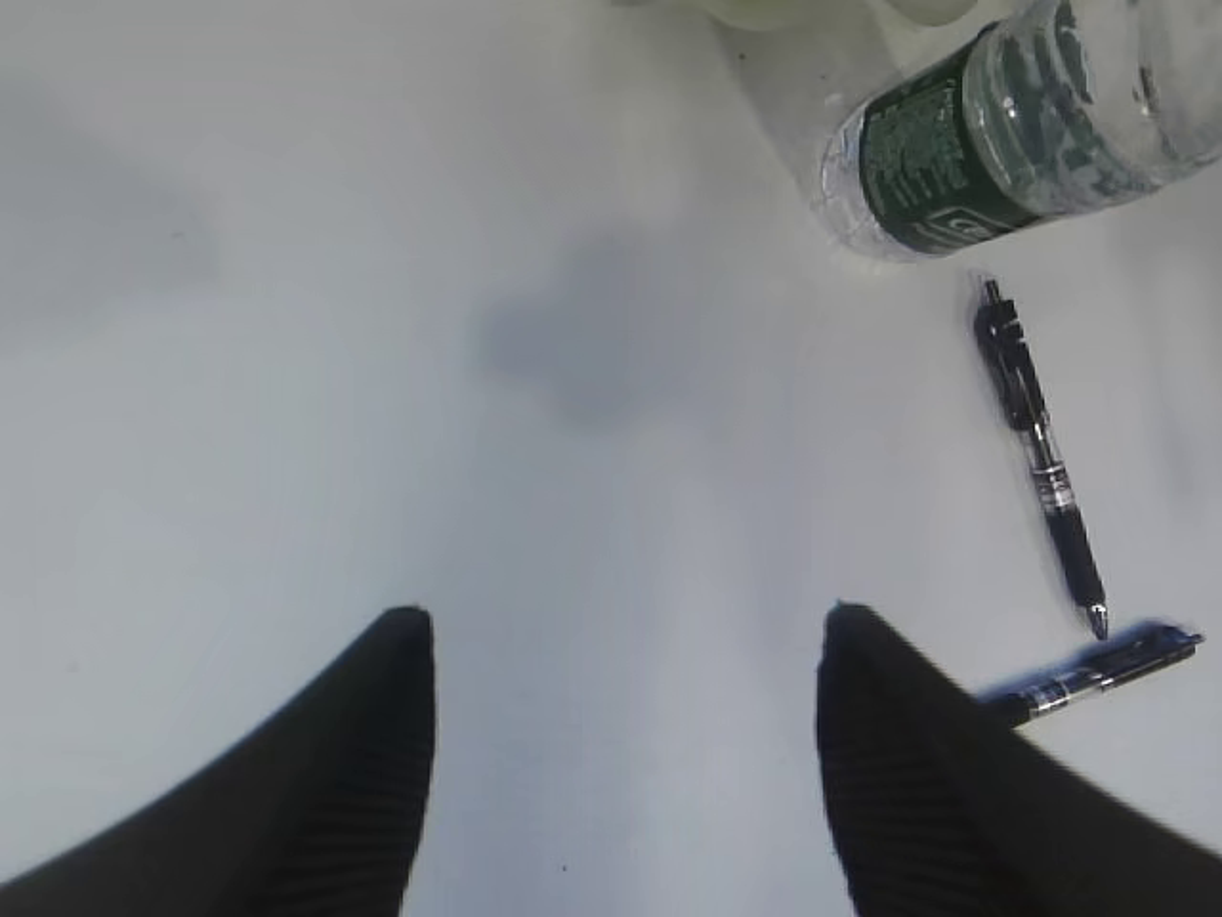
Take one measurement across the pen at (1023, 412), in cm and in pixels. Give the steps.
True size ~ 14.3 cm
Edges: (985, 290), (1094, 634)
Size in pixels = sqrt((1094 - 985)**2 + (634 - 290)**2) = 361 px
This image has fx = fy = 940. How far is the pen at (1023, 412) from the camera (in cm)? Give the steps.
Depth = focal length * true size / size in pixels = 940 * 14.3 / 361 = 37.2 cm
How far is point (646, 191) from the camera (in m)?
0.318
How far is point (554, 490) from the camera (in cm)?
30.4
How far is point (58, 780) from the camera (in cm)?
25.7
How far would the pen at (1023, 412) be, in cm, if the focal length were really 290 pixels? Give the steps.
Depth = focal length * true size / size in pixels = 290 * 14.3 / 361 = 11.5 cm
